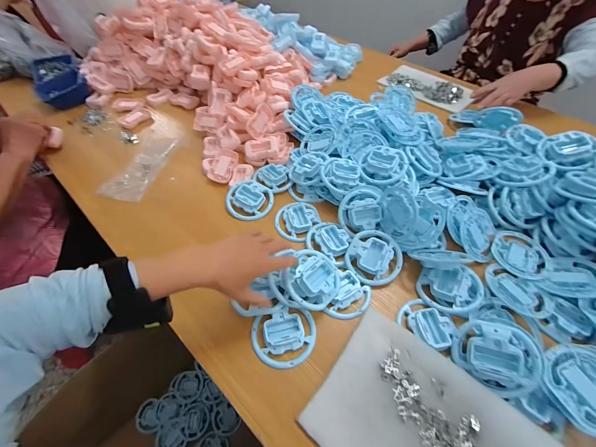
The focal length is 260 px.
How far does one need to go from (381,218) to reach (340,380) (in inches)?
11.99

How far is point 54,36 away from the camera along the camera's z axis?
2.955 feet

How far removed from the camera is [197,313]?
1.444 feet

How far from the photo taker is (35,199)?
68.4 cm

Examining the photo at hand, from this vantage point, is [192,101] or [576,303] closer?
[576,303]

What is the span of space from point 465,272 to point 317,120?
0.50m

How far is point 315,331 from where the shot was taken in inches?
16.63

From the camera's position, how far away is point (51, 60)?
0.86 m

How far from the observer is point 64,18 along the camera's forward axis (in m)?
0.88

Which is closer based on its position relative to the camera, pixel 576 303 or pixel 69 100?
pixel 576 303

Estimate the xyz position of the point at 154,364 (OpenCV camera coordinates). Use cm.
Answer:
(-52.0, 50.9, 92.3)

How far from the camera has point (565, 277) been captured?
18.08 inches

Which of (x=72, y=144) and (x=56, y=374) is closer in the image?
(x=72, y=144)

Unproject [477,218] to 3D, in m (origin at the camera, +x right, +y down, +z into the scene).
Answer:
(0.367, -0.009, 0.522)

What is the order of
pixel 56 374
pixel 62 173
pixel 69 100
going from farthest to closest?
pixel 56 374, pixel 69 100, pixel 62 173

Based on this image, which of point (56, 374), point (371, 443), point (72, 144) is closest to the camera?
point (371, 443)

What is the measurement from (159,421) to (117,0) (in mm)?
1492

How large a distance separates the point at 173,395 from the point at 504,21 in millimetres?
1772

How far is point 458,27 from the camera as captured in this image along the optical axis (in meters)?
1.10

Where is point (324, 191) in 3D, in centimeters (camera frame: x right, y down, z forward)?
(6.0, -7.4, 58.2)

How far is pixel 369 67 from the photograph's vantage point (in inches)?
40.93

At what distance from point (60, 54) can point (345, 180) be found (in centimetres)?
109.2

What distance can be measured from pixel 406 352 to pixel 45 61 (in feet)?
4.48
